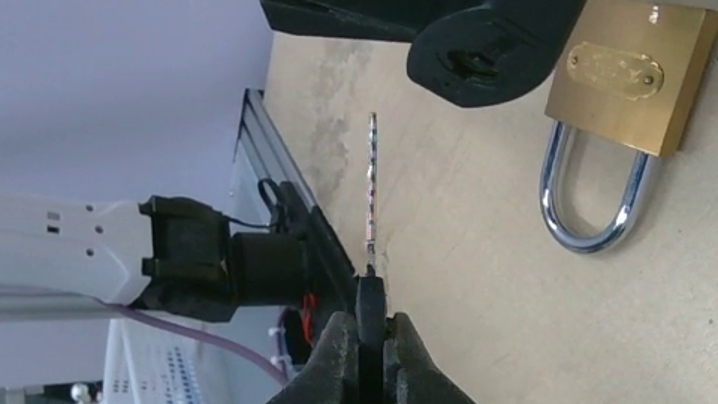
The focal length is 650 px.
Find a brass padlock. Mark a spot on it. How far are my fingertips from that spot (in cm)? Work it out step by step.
Where the fingertips would meet: at (373, 324), depth ≈ 15.0 cm
Brass padlock: at (630, 71), depth ≈ 23.4 cm
Ahead = object depth - fingertip depth = 23.4 - 15.0 = 8.4 cm
Right of the fingertips ≈ 9.2 cm
Down from the fingertips ≈ -8.2 cm
Distance = √(ahead² + right² + down²) = √(8.4² + 9.2² + (-8.2)²) = 14.9 cm
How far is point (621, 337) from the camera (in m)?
0.26
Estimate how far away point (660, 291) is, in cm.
24.3
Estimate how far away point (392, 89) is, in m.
0.44
